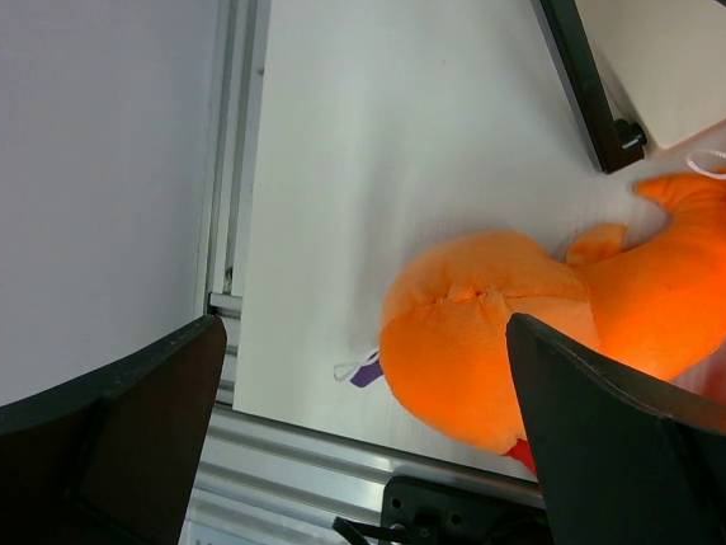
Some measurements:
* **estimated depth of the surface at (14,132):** 28.5 centimetres
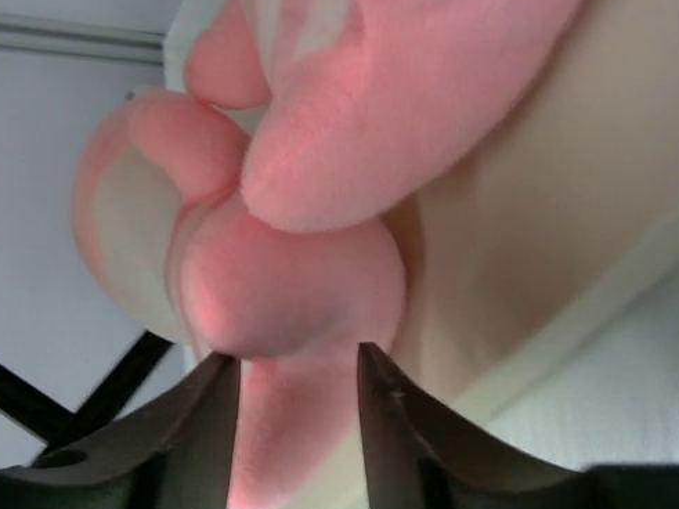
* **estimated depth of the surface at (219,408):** 10.7 centimetres
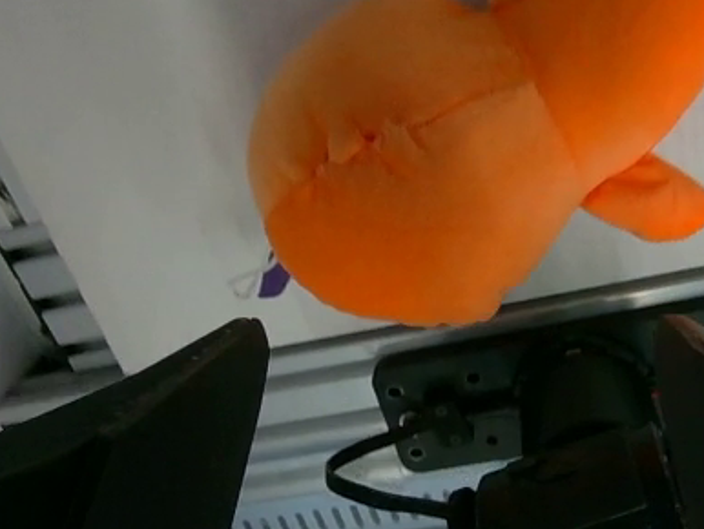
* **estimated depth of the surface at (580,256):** 31.4 centimetres
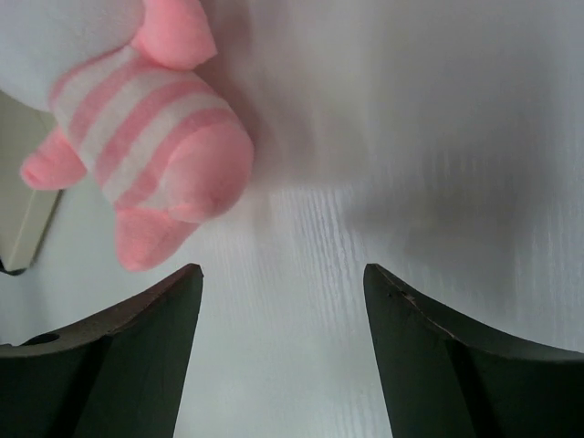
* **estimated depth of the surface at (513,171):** 12.6 centimetres
